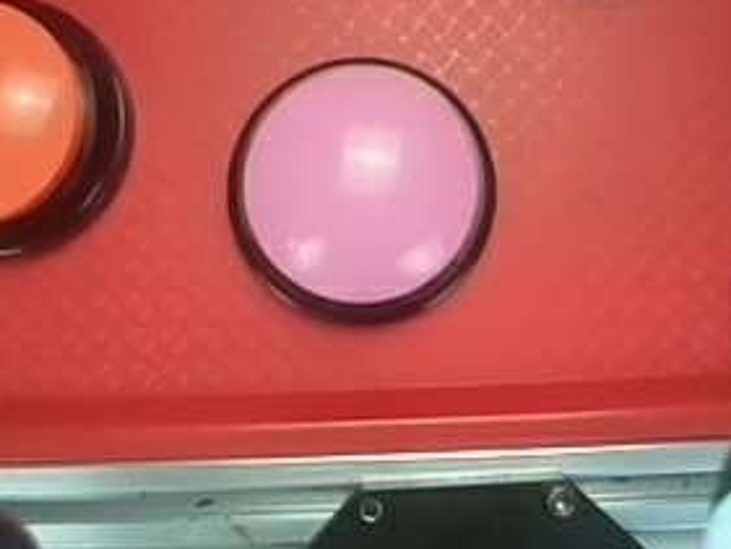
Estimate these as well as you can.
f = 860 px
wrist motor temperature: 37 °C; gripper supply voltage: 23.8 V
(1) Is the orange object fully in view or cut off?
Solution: Cut off at the left edge
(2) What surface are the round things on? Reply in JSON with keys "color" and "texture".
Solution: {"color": "red", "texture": "woven pattern"}
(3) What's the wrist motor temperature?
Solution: 37 °C
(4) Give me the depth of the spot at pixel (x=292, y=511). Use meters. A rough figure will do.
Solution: 0.29
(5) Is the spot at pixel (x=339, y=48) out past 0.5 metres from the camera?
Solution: Nope.
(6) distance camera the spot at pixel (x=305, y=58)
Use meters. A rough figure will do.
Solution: 0.30
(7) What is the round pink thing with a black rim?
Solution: A dome push button
